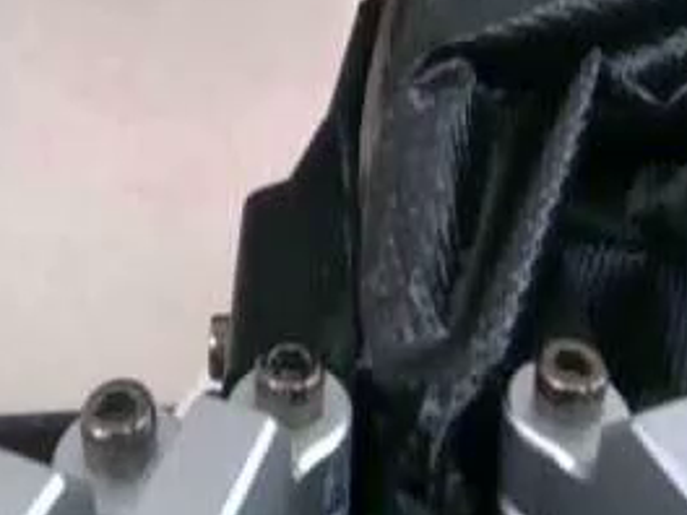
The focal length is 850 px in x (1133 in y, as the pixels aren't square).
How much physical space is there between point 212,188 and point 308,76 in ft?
0.29

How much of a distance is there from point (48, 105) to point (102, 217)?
7.7 cm

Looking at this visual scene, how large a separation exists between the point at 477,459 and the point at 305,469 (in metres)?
0.02

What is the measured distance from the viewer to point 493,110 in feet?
0.36

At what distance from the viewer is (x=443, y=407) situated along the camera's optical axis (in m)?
0.10

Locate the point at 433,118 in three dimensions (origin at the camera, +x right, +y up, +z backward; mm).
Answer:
(11, 13, -105)

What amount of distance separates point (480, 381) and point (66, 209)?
0.49m

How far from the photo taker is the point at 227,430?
0.08 metres

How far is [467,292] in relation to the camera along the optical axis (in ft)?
0.33

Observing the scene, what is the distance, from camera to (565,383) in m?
0.09

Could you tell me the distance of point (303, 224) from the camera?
117 mm

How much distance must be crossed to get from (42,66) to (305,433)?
44.5cm

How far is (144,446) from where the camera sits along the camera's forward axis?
3.59 inches

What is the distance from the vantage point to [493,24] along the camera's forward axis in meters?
0.11

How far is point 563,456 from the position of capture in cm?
8.8

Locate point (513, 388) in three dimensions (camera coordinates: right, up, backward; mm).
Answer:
(19, -11, -94)

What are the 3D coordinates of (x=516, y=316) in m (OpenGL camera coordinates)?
(0.020, -0.005, -0.101)
